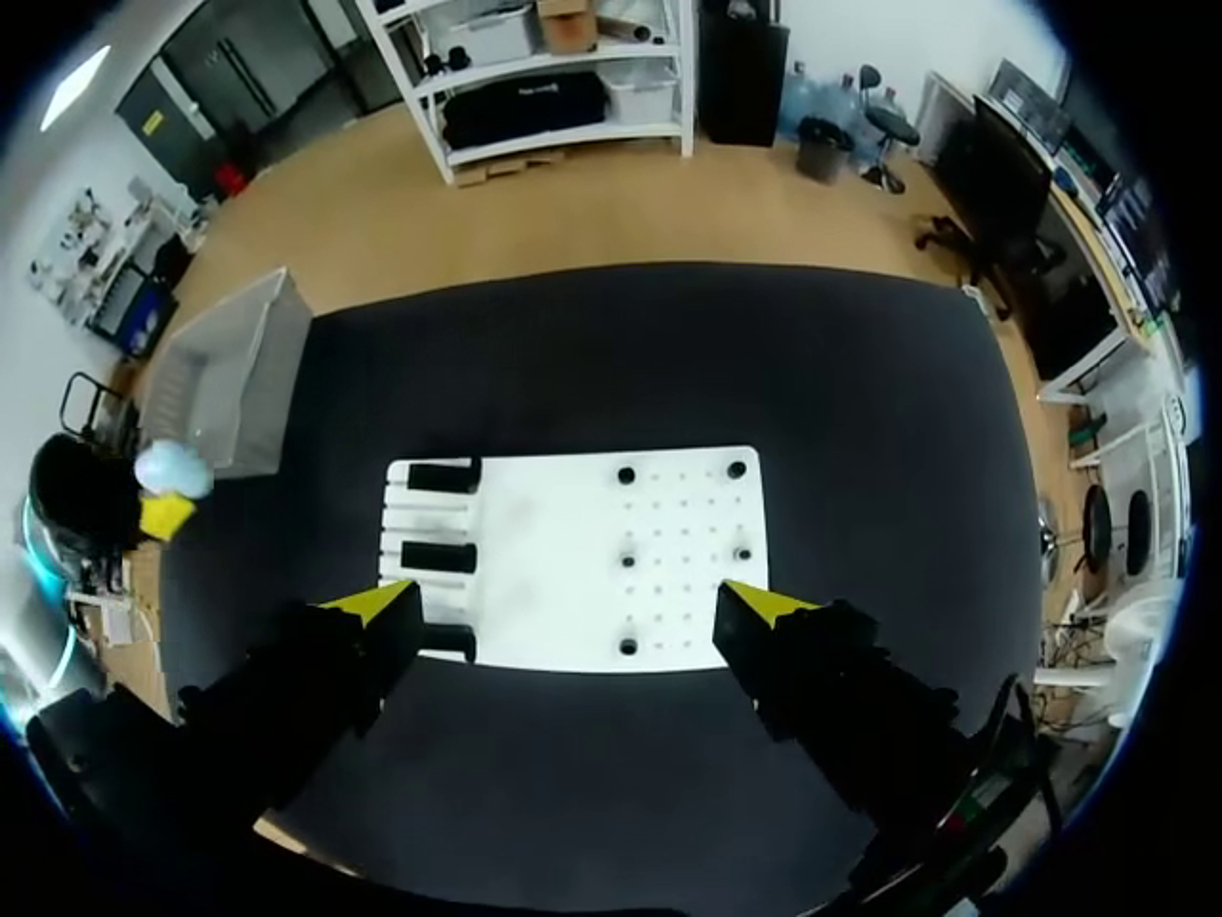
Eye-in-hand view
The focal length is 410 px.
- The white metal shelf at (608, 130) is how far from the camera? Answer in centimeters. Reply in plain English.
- Looking through the camera, the white metal shelf at (608, 130) is about 138.5 centimetres away.
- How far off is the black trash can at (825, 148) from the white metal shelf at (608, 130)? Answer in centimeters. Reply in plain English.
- The distance separating the white metal shelf at (608, 130) and the black trash can at (825, 148) is roughly 95.7 centimetres.
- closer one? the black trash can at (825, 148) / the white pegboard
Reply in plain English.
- Weighing the black trash can at (825, 148) against the white pegboard for camera distance, the nearer is the white pegboard.
